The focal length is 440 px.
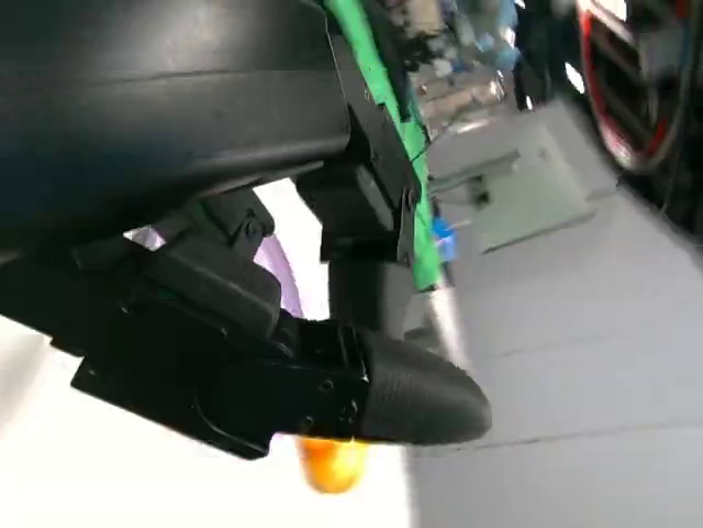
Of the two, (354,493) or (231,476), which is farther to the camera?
(354,493)

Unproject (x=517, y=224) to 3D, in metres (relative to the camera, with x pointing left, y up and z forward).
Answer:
(-0.443, 0.113, 1.193)

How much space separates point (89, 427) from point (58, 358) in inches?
1.48

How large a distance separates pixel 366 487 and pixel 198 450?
11.92 inches

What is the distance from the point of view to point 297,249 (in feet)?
1.73

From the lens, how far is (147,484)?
233 mm

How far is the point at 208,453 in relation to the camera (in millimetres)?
283

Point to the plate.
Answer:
[276, 265]

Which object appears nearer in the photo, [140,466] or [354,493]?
[140,466]

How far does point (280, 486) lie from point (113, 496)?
0.534ft

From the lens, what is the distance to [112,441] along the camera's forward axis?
221mm

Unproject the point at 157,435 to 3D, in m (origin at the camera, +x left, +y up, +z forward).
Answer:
(0.116, -0.099, 0.250)

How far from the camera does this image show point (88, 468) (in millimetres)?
206

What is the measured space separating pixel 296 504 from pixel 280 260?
0.22 meters

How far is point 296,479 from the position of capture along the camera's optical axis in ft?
1.23

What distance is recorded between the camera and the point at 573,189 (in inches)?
47.31

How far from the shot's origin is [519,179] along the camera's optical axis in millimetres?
1301
